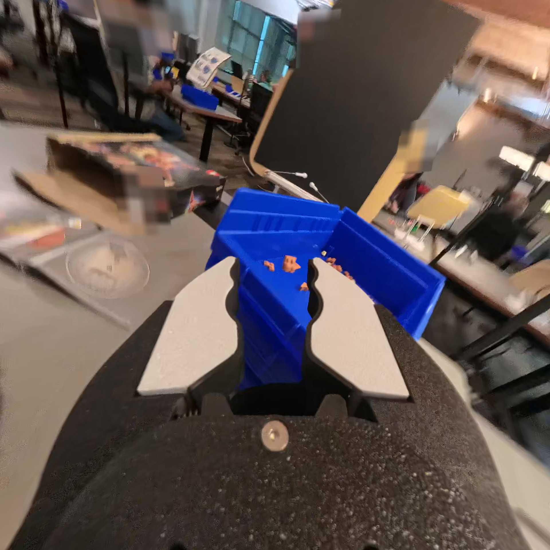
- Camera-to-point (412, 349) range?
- Roughly 7.5 cm.
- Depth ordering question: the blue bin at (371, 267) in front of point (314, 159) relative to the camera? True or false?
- True
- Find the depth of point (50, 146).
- The camera is 46.9 cm from point (50, 146).
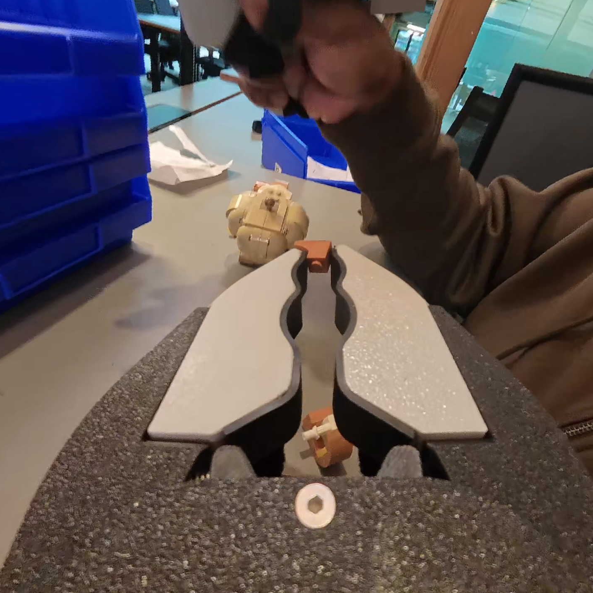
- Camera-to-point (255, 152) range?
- Roughly 87.3 cm.
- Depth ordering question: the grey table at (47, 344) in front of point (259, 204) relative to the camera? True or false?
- True
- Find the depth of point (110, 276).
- The camera is 31.0 cm from point (110, 276).
